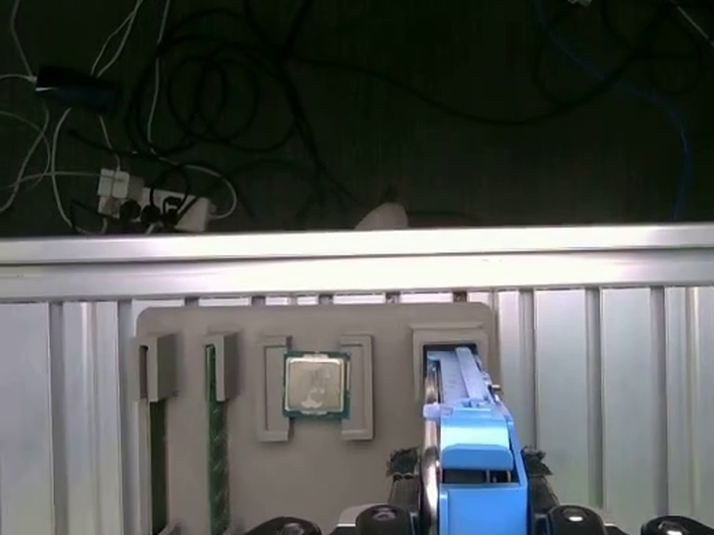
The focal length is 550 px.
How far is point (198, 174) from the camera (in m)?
1.127
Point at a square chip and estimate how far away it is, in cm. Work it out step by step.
Location: (317, 376)
Opposite edges: (285, 383), (348, 385)
Size in pixels = √((348 - 285)² + (385 - 383)²) = 63 px
Real size ≈ 3.5 cm
Distance = focal length × real size / size in pixels = 550 × 3.5 / 63 = 30.6 cm
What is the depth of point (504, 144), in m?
1.142
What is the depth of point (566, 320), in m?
0.324
